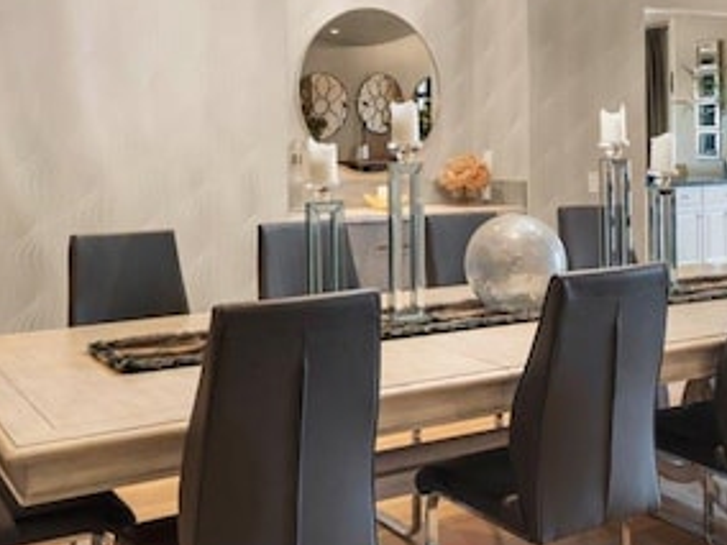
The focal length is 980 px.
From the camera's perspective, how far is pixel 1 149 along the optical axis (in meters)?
4.10

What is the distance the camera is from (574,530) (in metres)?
2.32

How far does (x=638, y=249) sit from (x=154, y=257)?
12.9 ft

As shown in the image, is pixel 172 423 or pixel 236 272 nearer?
pixel 172 423

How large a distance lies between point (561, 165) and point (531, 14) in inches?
38.2

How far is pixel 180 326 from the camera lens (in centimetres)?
291

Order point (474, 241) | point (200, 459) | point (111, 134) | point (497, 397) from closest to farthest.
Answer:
point (200, 459) < point (497, 397) < point (474, 241) < point (111, 134)

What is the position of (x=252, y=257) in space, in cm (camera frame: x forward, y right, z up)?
(481, -55, 8)

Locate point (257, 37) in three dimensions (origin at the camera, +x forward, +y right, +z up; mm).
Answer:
(4737, -524, 1158)

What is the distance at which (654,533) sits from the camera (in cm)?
339

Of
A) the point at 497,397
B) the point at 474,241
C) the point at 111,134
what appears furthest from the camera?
the point at 111,134

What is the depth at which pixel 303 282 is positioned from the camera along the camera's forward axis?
3545 millimetres

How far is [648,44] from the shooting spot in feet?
31.6

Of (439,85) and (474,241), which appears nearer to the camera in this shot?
(474,241)

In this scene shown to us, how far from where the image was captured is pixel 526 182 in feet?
20.2

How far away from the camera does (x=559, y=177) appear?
6.29m

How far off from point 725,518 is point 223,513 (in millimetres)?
2016

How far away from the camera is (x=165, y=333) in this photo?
9.11 feet

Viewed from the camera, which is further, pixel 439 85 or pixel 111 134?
pixel 439 85

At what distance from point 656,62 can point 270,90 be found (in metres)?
5.86

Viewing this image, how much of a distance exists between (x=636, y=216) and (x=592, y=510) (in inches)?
180

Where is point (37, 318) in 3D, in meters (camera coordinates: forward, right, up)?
(4.25, -1.44, -0.20)

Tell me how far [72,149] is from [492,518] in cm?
272
